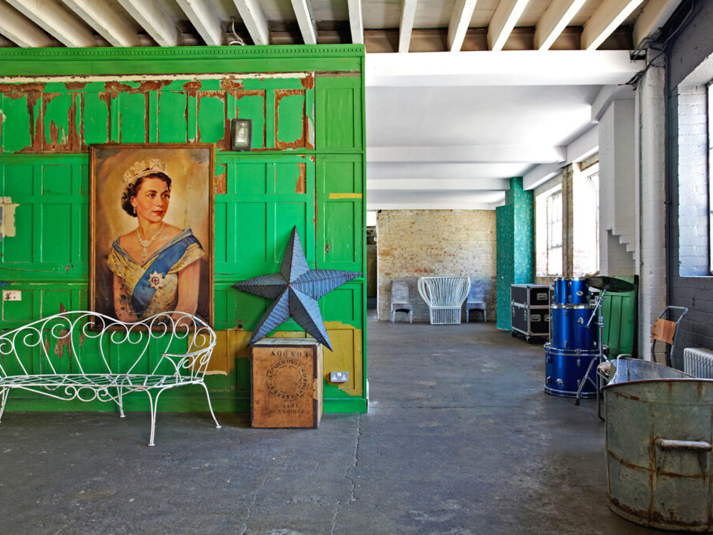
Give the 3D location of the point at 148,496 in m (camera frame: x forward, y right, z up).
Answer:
(2.86, -1.14, -1.25)

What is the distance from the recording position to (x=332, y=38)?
16.4ft

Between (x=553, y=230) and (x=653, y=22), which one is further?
(x=553, y=230)

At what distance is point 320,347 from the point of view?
4370 mm

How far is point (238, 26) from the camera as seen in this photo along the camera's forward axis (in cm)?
497

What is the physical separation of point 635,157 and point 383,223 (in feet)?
30.9

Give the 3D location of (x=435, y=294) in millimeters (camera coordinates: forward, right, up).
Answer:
(13542, 2047, -700)

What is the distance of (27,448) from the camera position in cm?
364

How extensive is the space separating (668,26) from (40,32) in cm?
562

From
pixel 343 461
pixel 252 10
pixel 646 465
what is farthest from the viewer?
pixel 252 10

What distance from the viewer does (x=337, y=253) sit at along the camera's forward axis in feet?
15.2

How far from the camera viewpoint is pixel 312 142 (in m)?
4.66

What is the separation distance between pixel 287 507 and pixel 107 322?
2.77m

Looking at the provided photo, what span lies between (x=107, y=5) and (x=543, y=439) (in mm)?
4984

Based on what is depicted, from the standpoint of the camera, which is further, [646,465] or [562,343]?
[562,343]

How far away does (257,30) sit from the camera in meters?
4.51

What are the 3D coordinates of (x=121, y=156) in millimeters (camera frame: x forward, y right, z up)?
(4676, -2107, 994)

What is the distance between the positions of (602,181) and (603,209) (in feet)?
1.20

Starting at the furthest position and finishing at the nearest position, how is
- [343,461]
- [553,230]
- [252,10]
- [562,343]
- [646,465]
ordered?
1. [553,230]
2. [562,343]
3. [252,10]
4. [343,461]
5. [646,465]

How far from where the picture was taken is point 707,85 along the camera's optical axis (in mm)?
4371

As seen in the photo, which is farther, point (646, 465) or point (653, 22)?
point (653, 22)

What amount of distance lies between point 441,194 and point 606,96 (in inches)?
276

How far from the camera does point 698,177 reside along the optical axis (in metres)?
4.39
